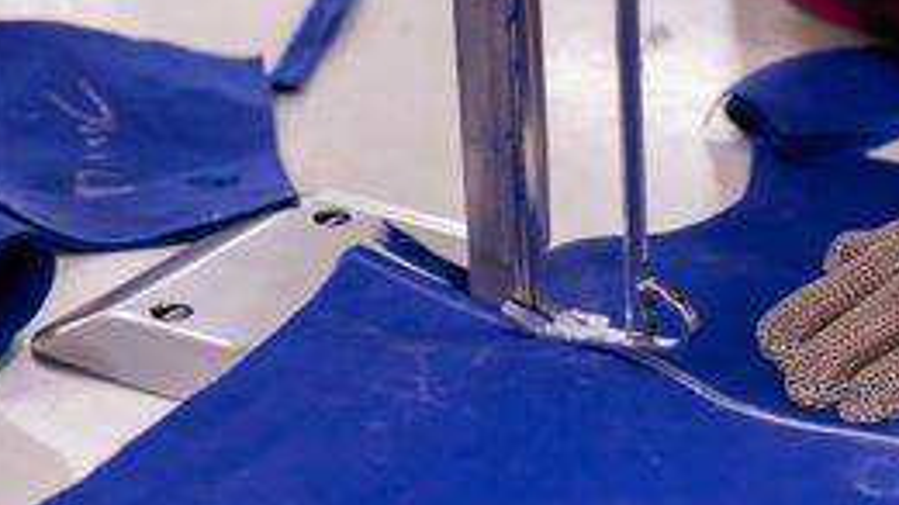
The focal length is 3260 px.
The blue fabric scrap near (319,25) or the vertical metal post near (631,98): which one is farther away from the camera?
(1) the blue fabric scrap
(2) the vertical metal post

(1) the blue fabric scrap

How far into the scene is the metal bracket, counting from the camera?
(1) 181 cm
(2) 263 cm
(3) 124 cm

(3) 124 cm

